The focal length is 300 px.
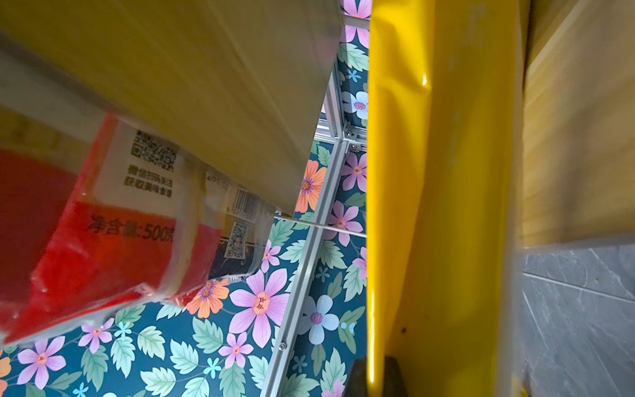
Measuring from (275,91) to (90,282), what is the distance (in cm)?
13.5

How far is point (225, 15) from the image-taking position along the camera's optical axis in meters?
0.144

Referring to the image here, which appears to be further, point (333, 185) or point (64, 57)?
point (333, 185)

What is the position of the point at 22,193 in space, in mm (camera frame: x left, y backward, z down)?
(78, -99, -1)

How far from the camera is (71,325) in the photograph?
133 mm

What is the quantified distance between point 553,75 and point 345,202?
55.2 cm

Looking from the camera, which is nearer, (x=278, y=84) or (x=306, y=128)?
(x=278, y=84)

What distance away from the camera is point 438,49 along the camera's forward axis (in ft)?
0.281

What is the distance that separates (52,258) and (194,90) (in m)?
0.073

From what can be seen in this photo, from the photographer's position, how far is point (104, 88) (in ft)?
0.334

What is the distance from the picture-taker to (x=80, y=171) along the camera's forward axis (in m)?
0.114

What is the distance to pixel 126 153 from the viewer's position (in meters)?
0.129

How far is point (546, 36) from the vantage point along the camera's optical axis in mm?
163

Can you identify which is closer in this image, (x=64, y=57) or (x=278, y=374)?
(x=64, y=57)

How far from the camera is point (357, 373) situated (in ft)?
0.281

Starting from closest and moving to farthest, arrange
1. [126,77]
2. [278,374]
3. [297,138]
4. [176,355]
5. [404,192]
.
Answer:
1. [404,192]
2. [126,77]
3. [297,138]
4. [278,374]
5. [176,355]

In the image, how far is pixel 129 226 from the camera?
5.27 inches

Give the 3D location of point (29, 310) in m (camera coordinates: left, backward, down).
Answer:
(0.089, -0.115, 0.033)

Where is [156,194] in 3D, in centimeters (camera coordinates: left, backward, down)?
(6.6, -14.2, -0.2)

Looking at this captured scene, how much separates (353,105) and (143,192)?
1.770ft

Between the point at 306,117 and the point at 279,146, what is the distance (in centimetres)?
5.5

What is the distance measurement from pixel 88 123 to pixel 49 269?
4.7 centimetres

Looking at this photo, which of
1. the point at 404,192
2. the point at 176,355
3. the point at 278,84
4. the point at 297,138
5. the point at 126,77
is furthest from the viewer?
the point at 176,355
